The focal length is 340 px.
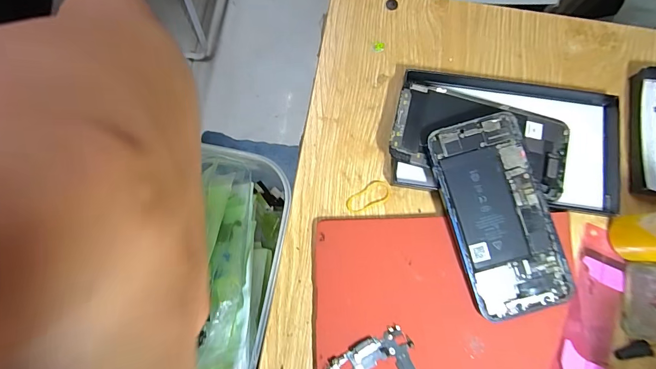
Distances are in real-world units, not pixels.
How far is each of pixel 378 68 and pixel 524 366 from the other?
0.255 m

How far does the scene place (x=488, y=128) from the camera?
26.1 cm

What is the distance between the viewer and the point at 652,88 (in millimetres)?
288

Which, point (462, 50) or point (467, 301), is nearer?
point (467, 301)

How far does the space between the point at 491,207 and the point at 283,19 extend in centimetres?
109.8

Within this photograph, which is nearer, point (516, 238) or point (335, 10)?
point (516, 238)

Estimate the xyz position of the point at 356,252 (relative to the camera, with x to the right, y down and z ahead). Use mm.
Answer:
(22, 52, 265)

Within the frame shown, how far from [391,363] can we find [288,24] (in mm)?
1130

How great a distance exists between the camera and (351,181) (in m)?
0.280

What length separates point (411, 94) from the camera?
0.274 meters

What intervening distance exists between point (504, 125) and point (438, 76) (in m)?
0.066

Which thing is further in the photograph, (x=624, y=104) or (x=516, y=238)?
(x=624, y=104)

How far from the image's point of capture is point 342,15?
30.6 cm

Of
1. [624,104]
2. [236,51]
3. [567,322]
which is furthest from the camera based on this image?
[236,51]

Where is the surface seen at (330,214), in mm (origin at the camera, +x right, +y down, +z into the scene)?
(2, 24, 276)

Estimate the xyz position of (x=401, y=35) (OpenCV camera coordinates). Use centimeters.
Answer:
(6.5, -13.2, 30.4)

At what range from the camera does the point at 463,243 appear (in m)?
0.254

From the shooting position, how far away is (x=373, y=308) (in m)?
0.258

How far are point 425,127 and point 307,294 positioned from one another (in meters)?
0.160

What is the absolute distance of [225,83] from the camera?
3.647 feet

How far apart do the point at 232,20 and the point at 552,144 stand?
1134 millimetres

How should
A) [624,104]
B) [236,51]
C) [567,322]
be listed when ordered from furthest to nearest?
[236,51], [624,104], [567,322]

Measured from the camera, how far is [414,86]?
0.275 metres
